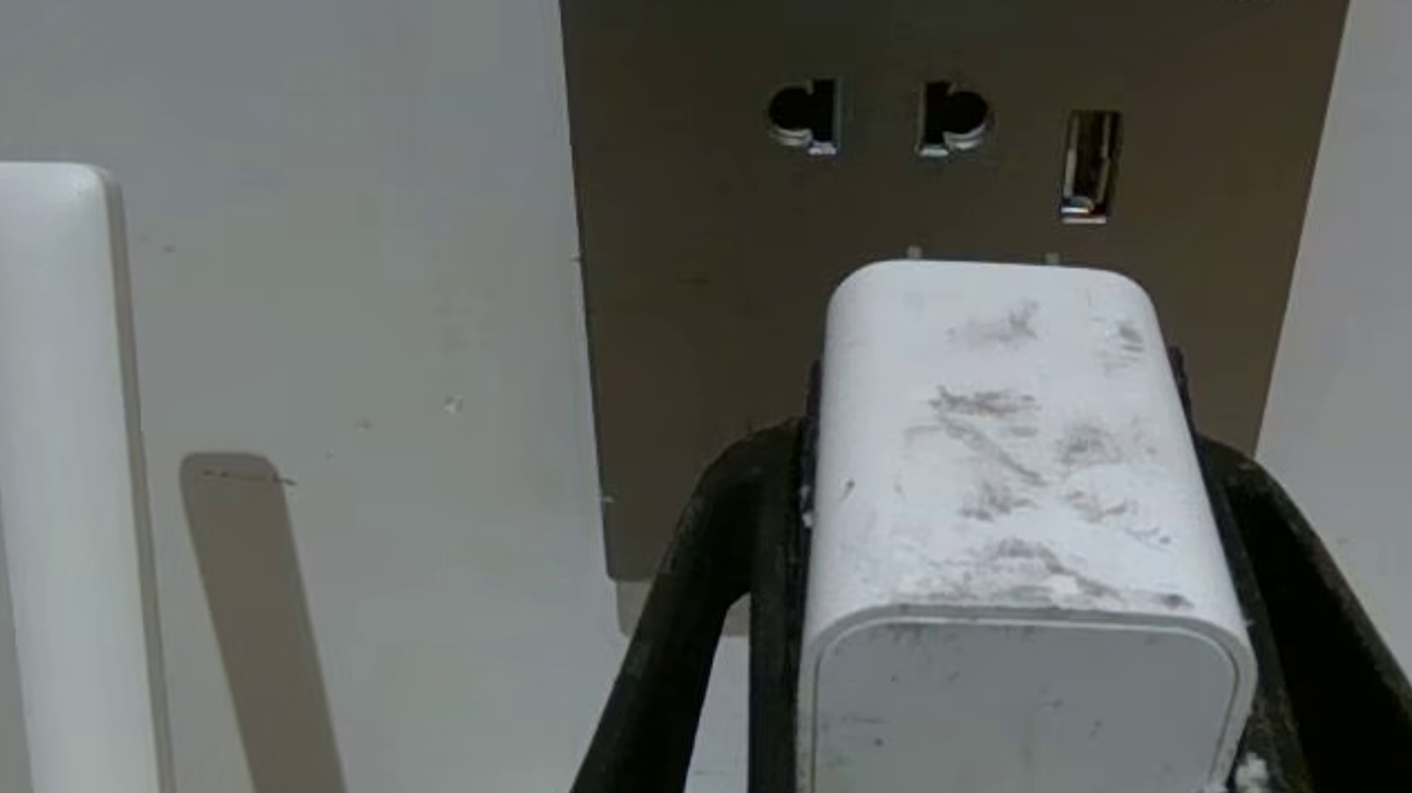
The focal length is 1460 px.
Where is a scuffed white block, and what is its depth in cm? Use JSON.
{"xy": [1028, 651], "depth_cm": 8.5}
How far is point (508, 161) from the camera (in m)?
0.17
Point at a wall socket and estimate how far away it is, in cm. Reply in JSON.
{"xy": [890, 77], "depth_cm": 15.4}
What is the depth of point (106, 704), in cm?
14.7
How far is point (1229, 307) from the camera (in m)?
0.17
